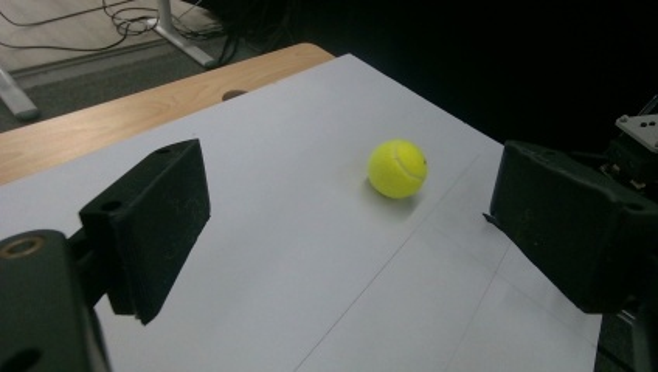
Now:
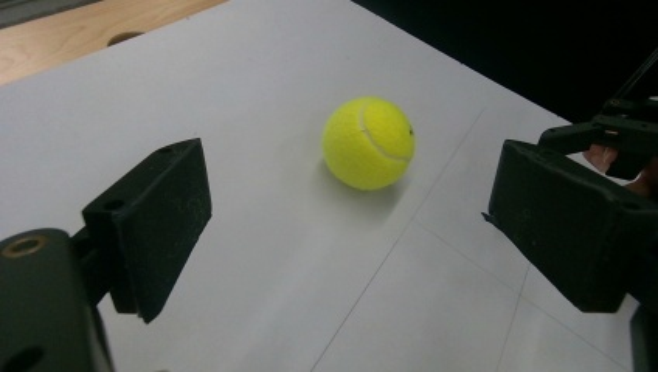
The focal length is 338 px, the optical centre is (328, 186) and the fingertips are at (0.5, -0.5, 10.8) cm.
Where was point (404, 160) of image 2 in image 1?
[420, 179]
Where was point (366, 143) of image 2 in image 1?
[397, 166]
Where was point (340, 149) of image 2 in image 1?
[380, 169]
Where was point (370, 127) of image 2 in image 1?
[399, 156]
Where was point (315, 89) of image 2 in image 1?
[360, 134]
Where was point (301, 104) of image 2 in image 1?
[351, 144]
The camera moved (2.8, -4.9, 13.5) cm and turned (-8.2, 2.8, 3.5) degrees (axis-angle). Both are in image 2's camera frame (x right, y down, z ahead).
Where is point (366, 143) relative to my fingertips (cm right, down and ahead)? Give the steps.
Same point in image 1: (397, 166)
Lens distortion: small
Corrected for the turn = (397, 166) rotated by (8.2, -2.8, -3.5) degrees = (378, 113)
Disparity in y = 113 - 143 = -30 px
Pixels from centre = 113 - 186 = -73 px
Depth = (focal length × move down - pixels from centre × move ahead) / disparity = (338 × (-4.9) - (-73) × 13.5) / (-30) = (-1656.2 - (-985.5)) / (-30) = -670.7 / (-30) = 22.4 cm
Right of the camera = (x - centre x) × depth / focal length = (366 - 328) × 22.4 / 338 = 2.5 cm
Down from the camera = (y - centre y) × depth / focal length = (143 - 186) × 22.4 / 338 = -2.8 cm
From the fingertips = (right, down, depth) - fingertips = (2.5, -2.8, 22.4) - (0.5, -0.5, 10.8) = (2.0, -2.3, 11.6) cm
Between the fingers? no
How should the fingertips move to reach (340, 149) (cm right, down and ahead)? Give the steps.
Same point in image 1: (380, 169)
Lens distortion: small
Corrected for the turn = (380, 169) rotated by (8.2, -2.8, -3.5) degrees = (361, 117)
Disparity in y = 117 - 149 = -32 px
Pixels from centre = 117 - 186 = -69 px
Depth = (focal length × move down - pixels from centre × move ahead) / disparity = (338 × (-4.9) - (-69) × 13.5) / (-32) = (-1656.2 - (-931.5)) / (-32) = -724.7 / (-32) = 22.6 cm
Right of the camera = (x - centre x) × depth / focal length = (340 - 328) × 22.6 / 338 = 0.8 cm
Down from the camera = (y - centre y) × depth / focal length = (149 - 186) × 22.6 / 338 = -2.5 cm
From the fingertips = (right, down, depth) - fingertips = (0.8, -2.5, 22.6) - (0.5, -0.5, 10.8) = (0.3, -2.0, 11.8) cm
Between the fingers? no
